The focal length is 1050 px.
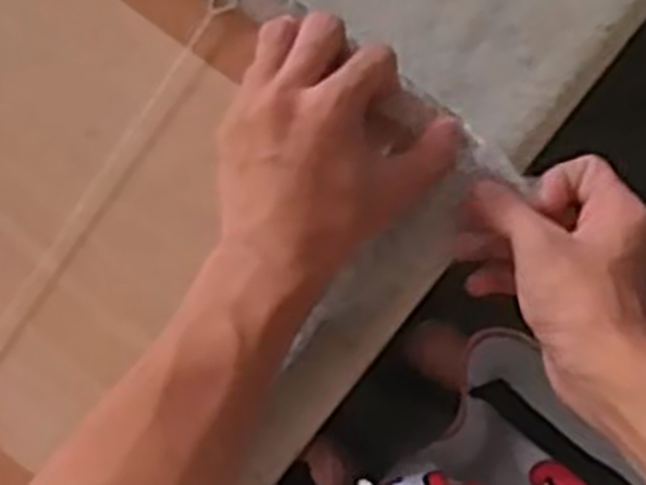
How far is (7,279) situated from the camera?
53.2 centimetres

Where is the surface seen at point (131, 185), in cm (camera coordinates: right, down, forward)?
(-10.0, -2.9, 53.9)

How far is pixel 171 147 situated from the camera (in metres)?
0.541

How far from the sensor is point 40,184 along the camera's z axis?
53.6 cm

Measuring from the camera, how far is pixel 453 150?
52.2 cm

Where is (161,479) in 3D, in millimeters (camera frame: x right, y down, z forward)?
(-54, 79, 342)

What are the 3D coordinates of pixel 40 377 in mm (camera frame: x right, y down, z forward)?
(-147, 70, 529)

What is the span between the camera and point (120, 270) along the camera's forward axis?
535mm

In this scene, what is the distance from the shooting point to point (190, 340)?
0.410 metres

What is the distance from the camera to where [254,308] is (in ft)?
1.406

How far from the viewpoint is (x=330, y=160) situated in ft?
1.520

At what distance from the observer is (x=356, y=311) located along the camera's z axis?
1.773ft
